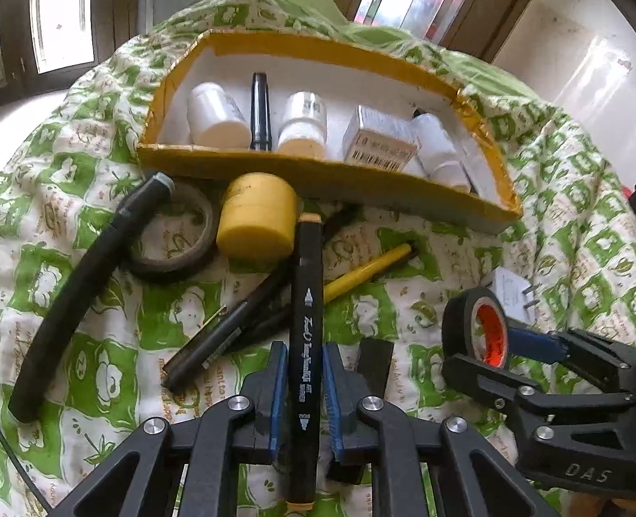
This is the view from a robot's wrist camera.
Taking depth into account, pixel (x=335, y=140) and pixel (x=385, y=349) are 0.161 m apart.
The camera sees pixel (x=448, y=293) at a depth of 0.171 m.
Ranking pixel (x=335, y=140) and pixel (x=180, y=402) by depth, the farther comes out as pixel (x=335, y=140).
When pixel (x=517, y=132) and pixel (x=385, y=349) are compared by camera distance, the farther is pixel (x=517, y=132).
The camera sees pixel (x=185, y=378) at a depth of 0.100 m.
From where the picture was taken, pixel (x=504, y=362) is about 0.131 m away.
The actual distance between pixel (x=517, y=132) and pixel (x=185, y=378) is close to 0.443 m.
